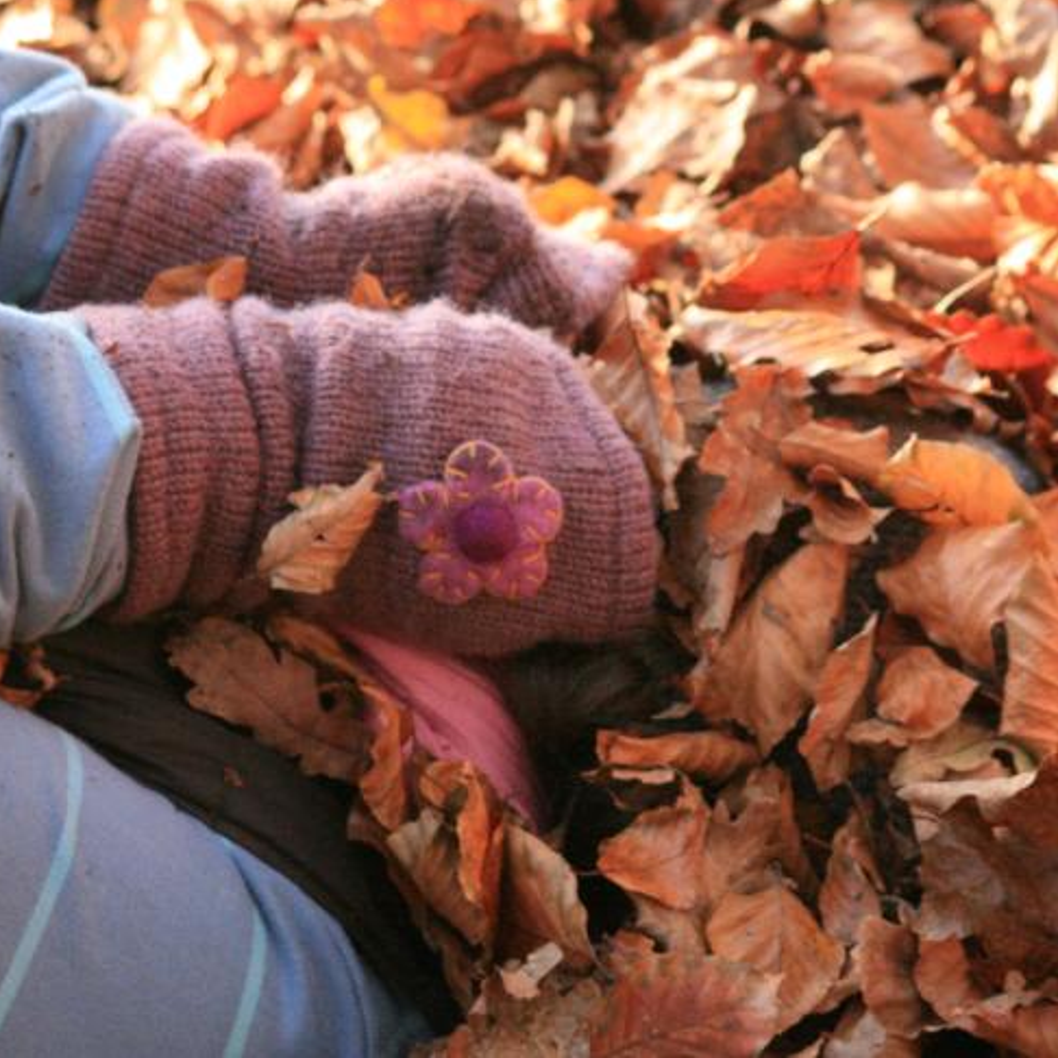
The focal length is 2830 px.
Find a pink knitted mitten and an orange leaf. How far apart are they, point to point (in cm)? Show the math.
Pink knitted mitten: pixel (325, 234), depth ~ 80.9 cm
Orange leaf: pixel (776, 647), depth ~ 75.0 cm
Gap across the image ~ 16.5 cm
Depth gap = 80.9 - 75.0 = 5.9 cm
Straight-line distance = sqrt(gap across the image**2 + depth gap**2) = sqrt(16.5**2 + 5.9**2) = 17.5 cm
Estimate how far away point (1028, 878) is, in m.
0.692
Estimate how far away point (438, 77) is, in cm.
98.6
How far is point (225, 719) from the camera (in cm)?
74.9
